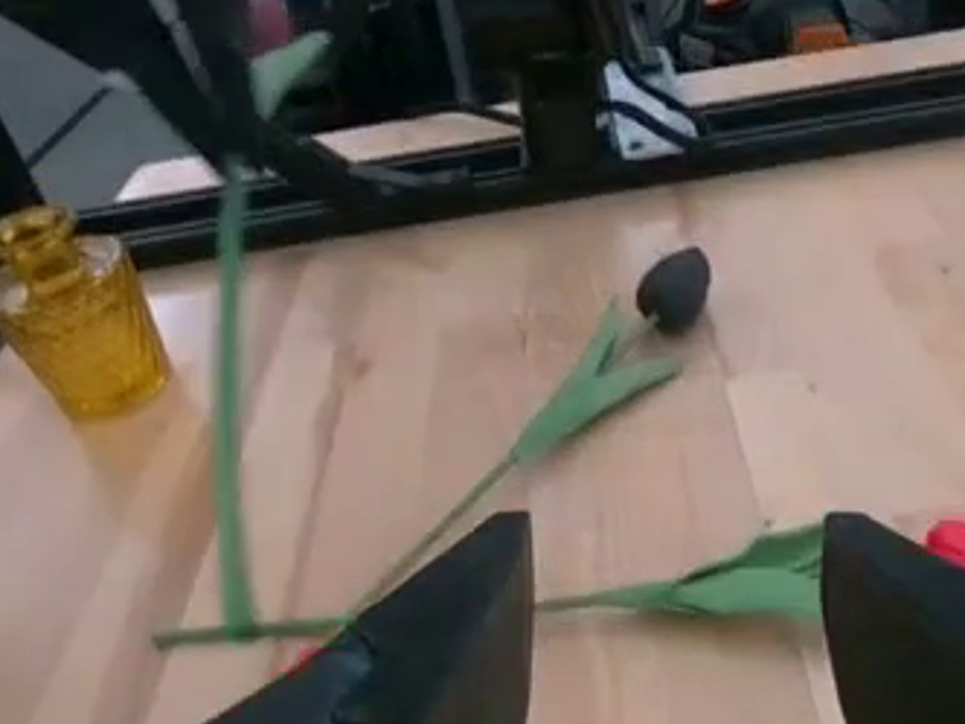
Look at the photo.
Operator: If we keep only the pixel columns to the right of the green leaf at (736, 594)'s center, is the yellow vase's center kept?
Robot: no
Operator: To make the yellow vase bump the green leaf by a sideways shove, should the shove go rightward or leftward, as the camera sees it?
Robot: rightward
